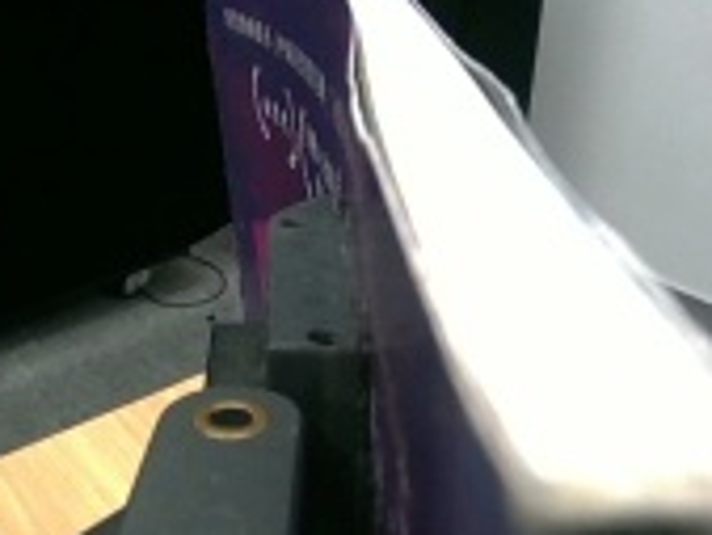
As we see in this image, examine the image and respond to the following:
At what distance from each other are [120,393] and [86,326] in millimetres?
244

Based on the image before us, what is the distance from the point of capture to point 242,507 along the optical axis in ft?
0.211

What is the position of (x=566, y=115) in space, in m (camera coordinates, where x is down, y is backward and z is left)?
(-0.299, -1.816, -0.411)

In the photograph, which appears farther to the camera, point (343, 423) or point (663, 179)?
point (663, 179)

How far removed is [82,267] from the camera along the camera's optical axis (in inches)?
62.66

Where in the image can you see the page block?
[541, 322]

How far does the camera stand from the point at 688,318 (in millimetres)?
1735

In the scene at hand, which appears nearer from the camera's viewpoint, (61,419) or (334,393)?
(334,393)

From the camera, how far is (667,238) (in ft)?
5.697

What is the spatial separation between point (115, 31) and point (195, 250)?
0.647 meters

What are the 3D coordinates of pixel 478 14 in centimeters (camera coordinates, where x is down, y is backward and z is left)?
(-43.4, -156.3, -20.7)

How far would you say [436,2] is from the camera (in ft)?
5.069

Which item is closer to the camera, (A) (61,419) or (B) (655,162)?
(A) (61,419)

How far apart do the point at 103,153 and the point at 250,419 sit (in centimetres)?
151.2

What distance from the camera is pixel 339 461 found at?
0.086m

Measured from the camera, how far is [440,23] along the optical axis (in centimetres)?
156.5

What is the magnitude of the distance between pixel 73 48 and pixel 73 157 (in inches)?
7.35

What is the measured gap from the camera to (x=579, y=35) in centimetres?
173.2
